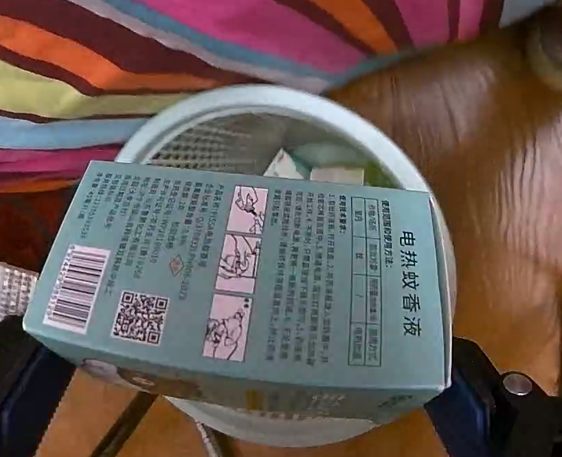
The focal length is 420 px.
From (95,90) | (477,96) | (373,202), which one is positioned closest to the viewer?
(373,202)

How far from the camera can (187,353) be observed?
7.7 cm

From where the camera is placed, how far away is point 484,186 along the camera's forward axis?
1.349 feet

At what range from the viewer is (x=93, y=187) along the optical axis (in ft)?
0.31

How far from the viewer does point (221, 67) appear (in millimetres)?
178

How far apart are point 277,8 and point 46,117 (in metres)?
0.12

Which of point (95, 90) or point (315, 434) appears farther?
point (315, 434)

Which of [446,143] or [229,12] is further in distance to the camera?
[446,143]

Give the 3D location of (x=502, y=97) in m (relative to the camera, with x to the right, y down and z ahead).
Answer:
(0.235, -0.129, 0.382)

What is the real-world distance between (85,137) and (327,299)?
0.633 feet

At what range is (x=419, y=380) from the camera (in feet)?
0.25

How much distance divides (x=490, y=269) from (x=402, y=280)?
403mm

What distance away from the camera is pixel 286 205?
0.10 meters

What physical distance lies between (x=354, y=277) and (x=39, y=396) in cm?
7.4

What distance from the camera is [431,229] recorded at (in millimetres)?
93

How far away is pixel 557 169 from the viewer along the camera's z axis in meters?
0.38

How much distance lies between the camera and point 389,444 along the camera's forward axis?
0.52m

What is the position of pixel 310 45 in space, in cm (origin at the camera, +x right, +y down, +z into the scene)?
(1.5, -8.2, 17.7)

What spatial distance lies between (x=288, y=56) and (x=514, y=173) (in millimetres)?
326

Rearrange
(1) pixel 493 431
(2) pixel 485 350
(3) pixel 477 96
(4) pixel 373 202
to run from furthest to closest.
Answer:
1. (2) pixel 485 350
2. (3) pixel 477 96
3. (4) pixel 373 202
4. (1) pixel 493 431

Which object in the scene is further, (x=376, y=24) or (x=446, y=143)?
(x=446, y=143)

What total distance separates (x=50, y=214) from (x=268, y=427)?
31.4cm

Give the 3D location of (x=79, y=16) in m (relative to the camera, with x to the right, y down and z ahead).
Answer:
(-0.062, -0.064, 0.107)
